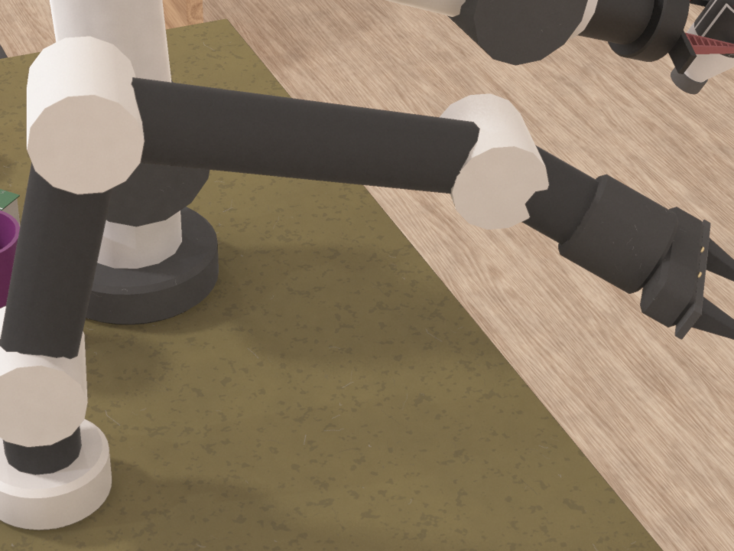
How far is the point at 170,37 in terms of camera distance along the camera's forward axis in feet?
5.448

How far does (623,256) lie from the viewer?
3.664 feet

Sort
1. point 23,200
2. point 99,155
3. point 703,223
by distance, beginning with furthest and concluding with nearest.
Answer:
point 23,200 → point 703,223 → point 99,155

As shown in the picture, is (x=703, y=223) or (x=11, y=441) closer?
(x=11, y=441)

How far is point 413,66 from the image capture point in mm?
3612

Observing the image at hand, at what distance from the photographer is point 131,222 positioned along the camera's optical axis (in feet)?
4.052

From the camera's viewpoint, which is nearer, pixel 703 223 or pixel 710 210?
pixel 703 223

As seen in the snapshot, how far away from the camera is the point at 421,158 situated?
1078mm

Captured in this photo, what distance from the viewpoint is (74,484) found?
3.564 feet

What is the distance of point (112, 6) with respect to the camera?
3.785 ft

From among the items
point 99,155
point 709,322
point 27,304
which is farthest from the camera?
point 709,322

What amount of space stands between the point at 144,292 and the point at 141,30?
201mm

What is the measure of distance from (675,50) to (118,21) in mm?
477

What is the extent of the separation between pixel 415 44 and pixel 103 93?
279.6 centimetres

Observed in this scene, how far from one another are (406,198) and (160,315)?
1931 millimetres

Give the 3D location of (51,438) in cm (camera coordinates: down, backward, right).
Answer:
(10.1, -106.2, -19.6)

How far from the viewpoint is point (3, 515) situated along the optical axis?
1.095 meters

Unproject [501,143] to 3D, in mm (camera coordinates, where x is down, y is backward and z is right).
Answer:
(-85, -1096, 86)

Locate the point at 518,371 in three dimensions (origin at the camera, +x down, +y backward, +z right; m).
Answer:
(0.156, -2.768, 0.245)

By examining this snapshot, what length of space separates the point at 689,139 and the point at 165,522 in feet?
8.011

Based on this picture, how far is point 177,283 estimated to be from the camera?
127.1cm

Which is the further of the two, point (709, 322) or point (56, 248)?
point (709, 322)

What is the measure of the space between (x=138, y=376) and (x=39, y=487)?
0.549 feet
